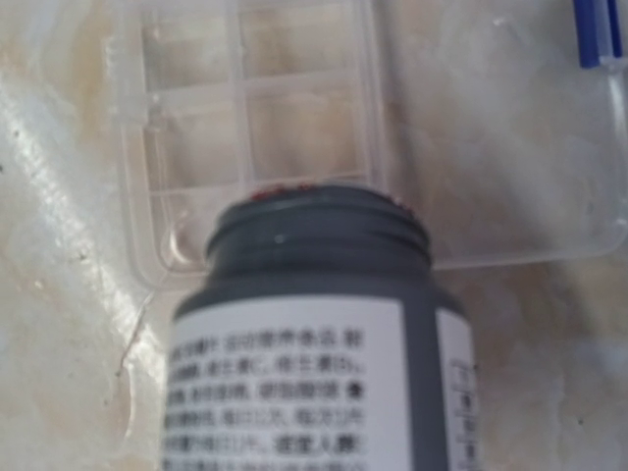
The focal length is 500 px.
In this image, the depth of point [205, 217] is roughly 5.6 in.
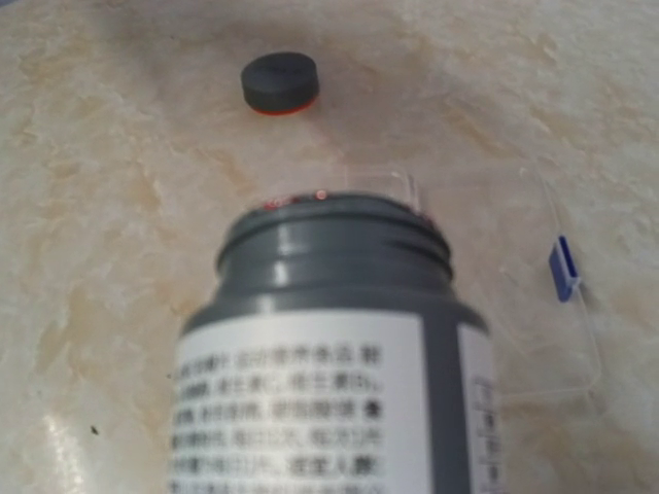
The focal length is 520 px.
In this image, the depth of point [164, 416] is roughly 8.4 in.
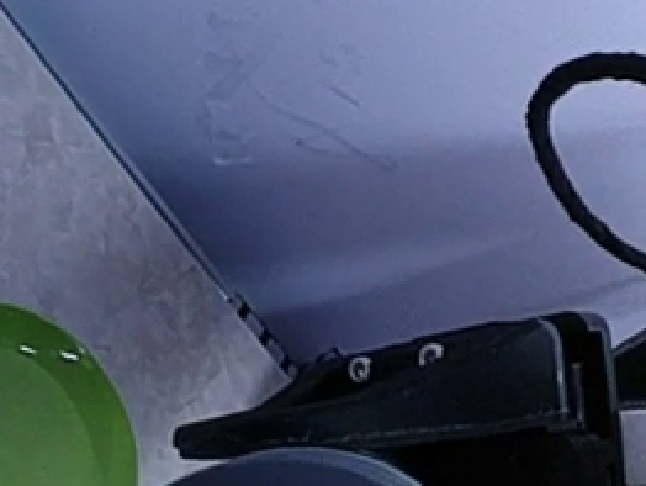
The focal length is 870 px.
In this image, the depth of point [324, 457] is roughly 3.8 in.
